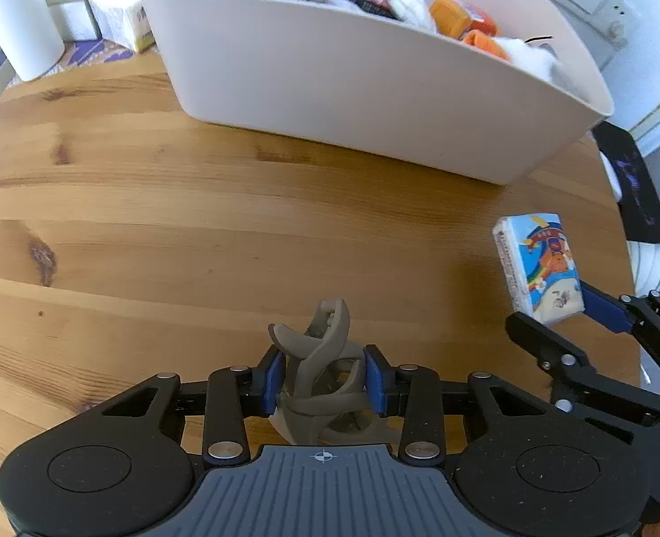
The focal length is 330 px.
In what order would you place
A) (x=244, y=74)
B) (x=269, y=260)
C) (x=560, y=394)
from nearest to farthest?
(x=560, y=394)
(x=244, y=74)
(x=269, y=260)

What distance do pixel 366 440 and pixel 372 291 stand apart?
10.4cm

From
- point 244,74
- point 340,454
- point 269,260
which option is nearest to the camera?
point 340,454

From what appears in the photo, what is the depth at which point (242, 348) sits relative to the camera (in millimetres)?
192

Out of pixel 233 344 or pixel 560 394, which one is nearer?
pixel 560 394

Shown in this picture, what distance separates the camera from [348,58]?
5.52 inches

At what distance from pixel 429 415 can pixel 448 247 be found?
0.19 m

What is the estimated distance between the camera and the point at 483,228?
0.25 m

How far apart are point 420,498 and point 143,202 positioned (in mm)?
231

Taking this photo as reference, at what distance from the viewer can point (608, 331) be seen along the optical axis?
24.3 centimetres

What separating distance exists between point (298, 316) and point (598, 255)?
1.029 ft

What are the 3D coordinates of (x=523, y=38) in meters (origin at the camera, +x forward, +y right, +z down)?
(0.227, 0.190, -0.228)

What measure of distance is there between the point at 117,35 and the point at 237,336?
318 millimetres

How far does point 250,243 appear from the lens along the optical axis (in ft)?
0.69

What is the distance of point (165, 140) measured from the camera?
21.8cm

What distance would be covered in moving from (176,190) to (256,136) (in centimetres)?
7.1

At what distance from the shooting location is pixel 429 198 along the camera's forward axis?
0.25 metres

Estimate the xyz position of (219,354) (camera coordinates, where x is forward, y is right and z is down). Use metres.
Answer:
(0.188, -0.066, 0.051)

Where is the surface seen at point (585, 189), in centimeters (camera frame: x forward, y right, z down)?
(29.4, 29.6, -9.4)

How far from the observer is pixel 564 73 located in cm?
18.7

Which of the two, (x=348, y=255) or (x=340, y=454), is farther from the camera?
(x=348, y=255)

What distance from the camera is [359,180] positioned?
0.23m

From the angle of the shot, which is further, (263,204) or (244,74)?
(263,204)
